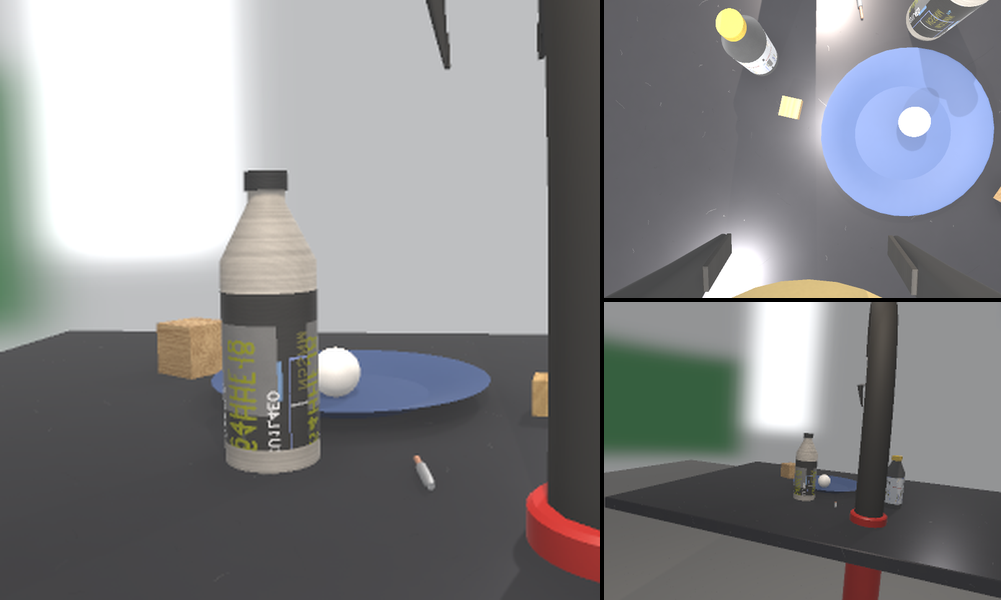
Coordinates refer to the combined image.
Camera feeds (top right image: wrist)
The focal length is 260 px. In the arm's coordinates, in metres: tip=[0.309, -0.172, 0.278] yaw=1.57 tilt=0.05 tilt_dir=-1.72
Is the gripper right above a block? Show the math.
Block: at (790, 107)
Where the gripper would land: (817, 161)
Offset right in the image ≈ -0.041 m
Offset up in the image ≈ 0.087 m
Image right, in the arm's axes = (cos(yaw), sin(yaw)) = (cos(1.57), sin(1.57)) = (0.001, 1.000)
Image up, in the arm's axes = (-sin(yaw), cos(yaw)) = (-1.000, 0.001)
Move = offset right × image right + offset up × image up = -0.041 × (0.001, 1.000) + 0.087 × (-1.000, 0.001) = (-0.087, -0.041) m
Goal = tip + move = (0.309, -0.172) + (-0.087, -0.041) = (0.222, -0.213) m
Distance to move = √((-0.087)² + (-0.041)²) = 0.096 m
Lined up (within 0.02 m)? 0.096 ≥ 0.02, so no
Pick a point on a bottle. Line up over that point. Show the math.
Bottle: at (747, 41)
Where the gripper would land: (817, 161)
Offset right in the image ≈ -0.080 m
Offset up in the image ≈ 0.155 m
Image right, in the arm's axes = (cos(yaw), sin(yaw)) = (cos(1.57), sin(1.57)) = (0.001, 1.000)
Image up, in the arm's axes = (-sin(yaw), cos(yaw)) = (-1.000, 0.001)
Move = offset right × image right + offset up × image up = -0.080 × (0.001, 1.000) + 0.155 × (-1.000, 0.001) = (-0.155, -0.080) m
Goal = tip + move = (0.309, -0.172) + (-0.155, -0.080) = (0.154, -0.252) m
Distance to move = √((-0.155)² + (-0.080)²) = 0.174 m
Lined up before the move (within 0.02 m)? 0.174 ≥ 0.02, so no
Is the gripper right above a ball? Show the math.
Ball: at (914, 122)
Where the gripper would land: (817, 161)
Offset right in the image ≈ 0.138 m
Offset up in the image ≈ 0.064 m
Image right, in the arm's axes = (cos(yaw), sin(yaw)) = (cos(1.57), sin(1.57)) = (0.001, 1.000)
Image up, in the arm's axes = (-sin(yaw), cos(yaw)) = (-1.000, 0.001)
Move = offset right × image right + offset up × image up = 0.138 × (0.001, 1.000) + 0.064 × (-1.000, 0.001) = (-0.064, 0.138) m
Goal = tip + move = (0.309, -0.172) + (-0.064, 0.138) = (0.245, -0.034) m
Distance to move = √((-0.064)² + 0.138²) = 0.152 m
Lined up (within 0.02 m)? 0.152 ≥ 0.02, so no
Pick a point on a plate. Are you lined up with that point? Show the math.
Plate: at (897, 158)
Where the gripper would land: (817, 161)
Offset right in the image ≈ 0.128 m
Offset up in the image ≈ 0.007 m
Image right, in the arm's axes = (cos(yaw), sin(yaw)) = (cos(1.57), sin(1.57)) = (0.001, 1.000)
Image up, in the arm's axes = (-sin(yaw), cos(yaw)) = (-1.000, 0.001)
Move = offset right × image right + offset up × image up = 0.128 × (0.001, 1.000) + 0.007 × (-1.000, 0.001) = (-0.007, 0.128) m
Goal = tip + move = (0.309, -0.172) + (-0.007, 0.128) = (0.302, -0.044) m
Distance to move = √((-0.007)² + 0.128²) = 0.128 m
Lined up (within 0.02 m)? 0.128 ≥ 0.02, so no
